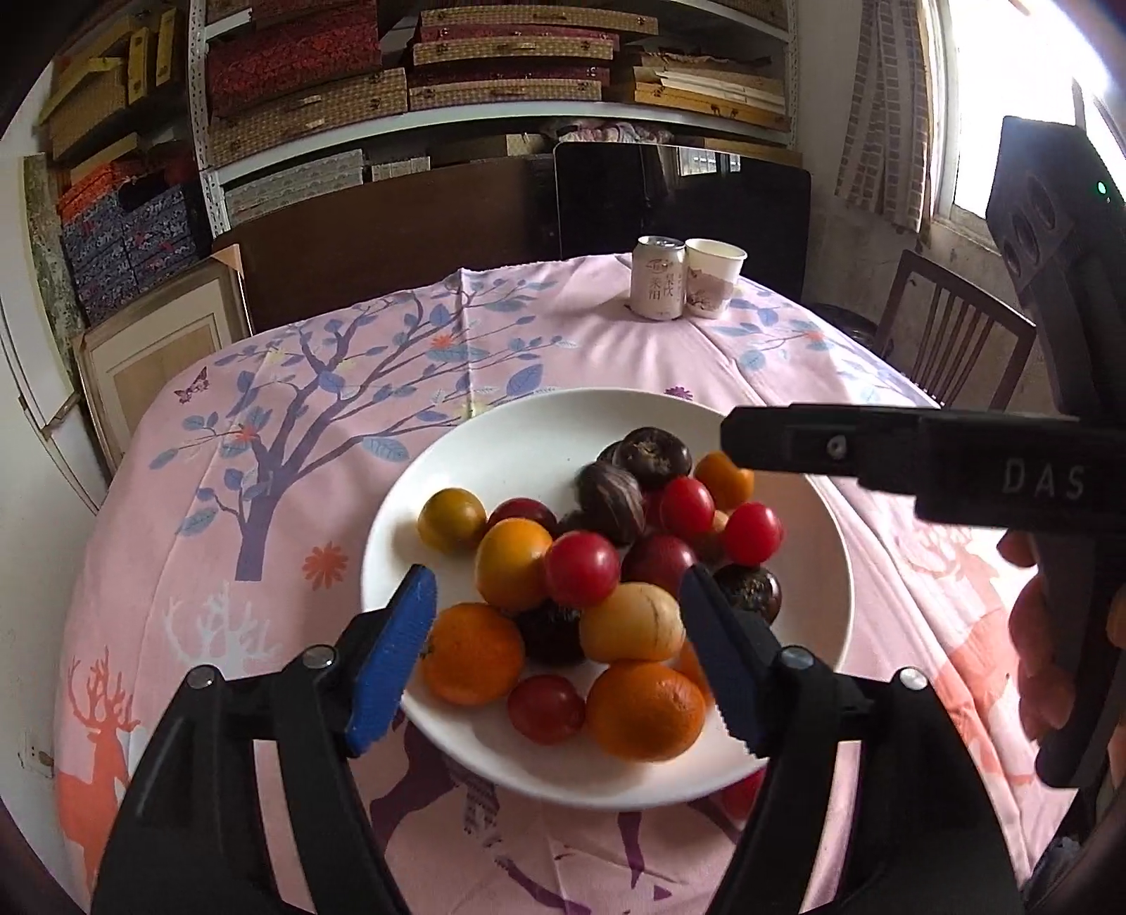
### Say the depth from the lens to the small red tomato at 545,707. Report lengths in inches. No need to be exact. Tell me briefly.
Around 6 inches.

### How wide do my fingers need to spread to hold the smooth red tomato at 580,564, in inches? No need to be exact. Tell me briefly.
1 inch

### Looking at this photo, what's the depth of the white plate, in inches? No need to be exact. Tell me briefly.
Close to 11 inches.

